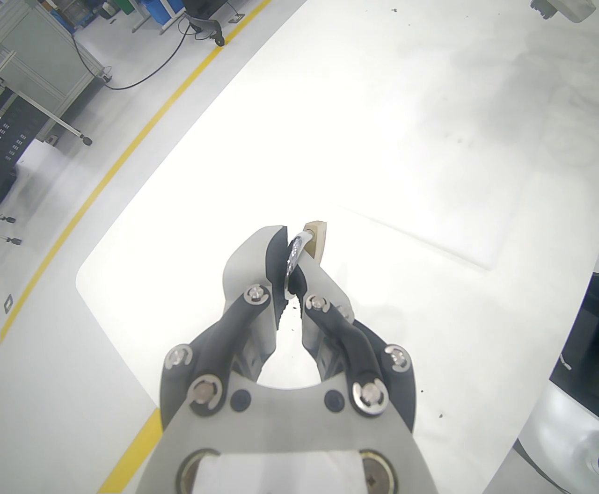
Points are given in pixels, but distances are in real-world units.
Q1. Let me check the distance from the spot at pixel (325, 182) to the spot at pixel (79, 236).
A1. ~1.920 metres

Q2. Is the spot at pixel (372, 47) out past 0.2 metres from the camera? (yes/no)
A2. Yes

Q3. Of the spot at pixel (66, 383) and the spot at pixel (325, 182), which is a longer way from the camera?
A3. The spot at pixel (66, 383)

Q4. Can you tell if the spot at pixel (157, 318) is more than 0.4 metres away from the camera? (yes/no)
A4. No

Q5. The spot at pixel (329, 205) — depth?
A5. ~0.291 metres

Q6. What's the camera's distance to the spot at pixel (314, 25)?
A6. ~0.414 metres

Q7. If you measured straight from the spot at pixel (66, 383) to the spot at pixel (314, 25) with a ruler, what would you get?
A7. ~1.910 metres

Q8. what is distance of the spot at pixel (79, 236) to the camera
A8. ~1.481 metres

